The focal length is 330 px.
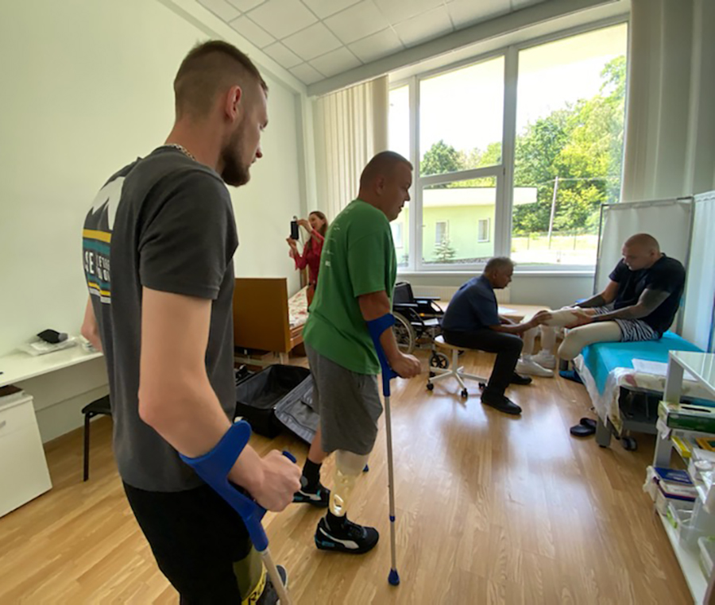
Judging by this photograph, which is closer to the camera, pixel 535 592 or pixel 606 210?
pixel 535 592

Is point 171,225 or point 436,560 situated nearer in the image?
point 171,225

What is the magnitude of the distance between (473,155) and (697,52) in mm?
1963

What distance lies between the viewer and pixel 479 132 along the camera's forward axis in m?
4.04

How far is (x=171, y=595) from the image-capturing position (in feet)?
3.89

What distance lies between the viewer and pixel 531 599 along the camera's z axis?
3.76 ft

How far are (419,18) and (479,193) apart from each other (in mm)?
1923

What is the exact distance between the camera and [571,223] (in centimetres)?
375

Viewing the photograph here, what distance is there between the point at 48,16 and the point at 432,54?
3363 millimetres

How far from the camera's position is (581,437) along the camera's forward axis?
6.73 ft

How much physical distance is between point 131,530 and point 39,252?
178 centimetres

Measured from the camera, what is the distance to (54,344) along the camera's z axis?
2.00m

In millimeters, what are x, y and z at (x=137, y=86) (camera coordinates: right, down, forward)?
(-1745, -1707, 2600)

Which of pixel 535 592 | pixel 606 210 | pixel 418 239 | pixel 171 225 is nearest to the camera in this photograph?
pixel 171 225

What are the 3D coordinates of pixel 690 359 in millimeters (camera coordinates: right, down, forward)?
(1346, 229, 1327)

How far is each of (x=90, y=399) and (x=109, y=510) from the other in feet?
3.67

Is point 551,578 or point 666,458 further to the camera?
point 666,458

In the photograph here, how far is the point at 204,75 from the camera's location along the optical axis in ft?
1.94

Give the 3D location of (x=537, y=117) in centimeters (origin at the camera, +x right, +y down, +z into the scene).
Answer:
(205, -211, 374)

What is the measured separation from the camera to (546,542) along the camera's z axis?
4.45 ft

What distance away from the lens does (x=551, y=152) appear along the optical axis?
12.2ft

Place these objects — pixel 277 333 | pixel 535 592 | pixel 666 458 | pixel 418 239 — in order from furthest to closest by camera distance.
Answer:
pixel 418 239 → pixel 277 333 → pixel 666 458 → pixel 535 592

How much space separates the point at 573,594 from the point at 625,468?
3.07 ft
